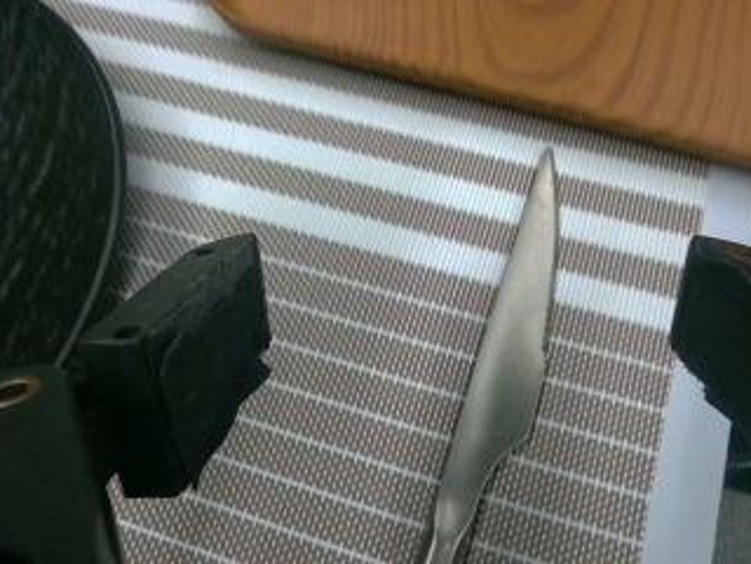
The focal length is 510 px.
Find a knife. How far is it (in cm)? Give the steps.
Pixel: (510, 353)
Edges: (477, 354), (543, 373)
Size in pixels = sqrt((543 - 477)^2 + (373 - 354)^2) = 69 px
Physical size ≈ 2.1 cm
Depth = focal length * physical size / size in pixels = 510 * 2.1 / 69 = 15.5 cm
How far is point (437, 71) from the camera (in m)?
0.18
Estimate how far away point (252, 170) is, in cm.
18.1
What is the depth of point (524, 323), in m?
0.16
